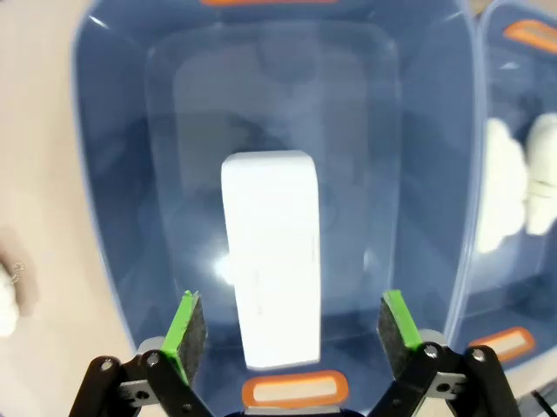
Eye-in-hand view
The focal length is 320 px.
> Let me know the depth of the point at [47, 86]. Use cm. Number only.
19.7
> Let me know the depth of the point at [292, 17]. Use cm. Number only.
18.4
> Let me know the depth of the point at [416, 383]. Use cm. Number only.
7.4
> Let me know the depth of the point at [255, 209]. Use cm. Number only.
15.3
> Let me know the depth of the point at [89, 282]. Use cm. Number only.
25.0
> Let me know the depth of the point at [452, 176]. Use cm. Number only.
16.0
